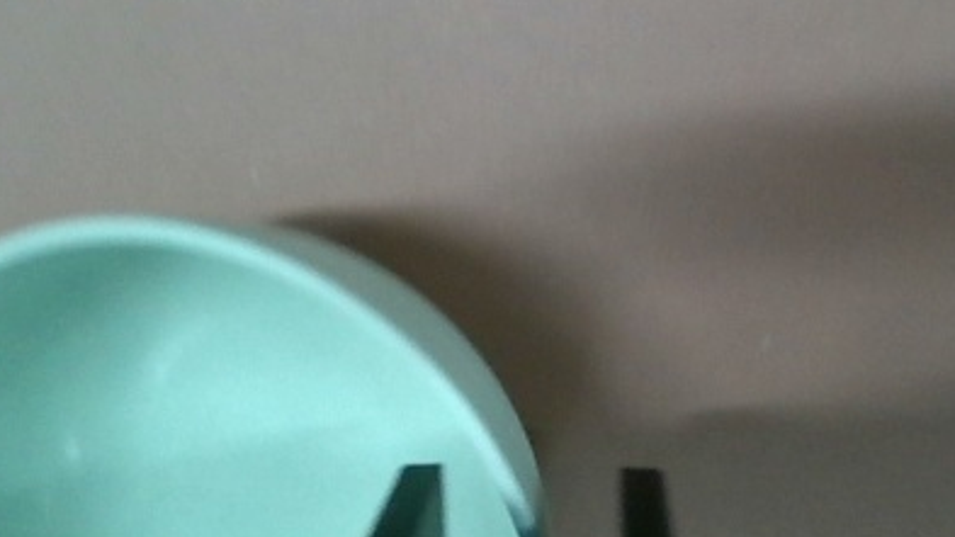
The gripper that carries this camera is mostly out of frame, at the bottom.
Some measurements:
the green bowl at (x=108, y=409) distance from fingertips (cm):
10.9
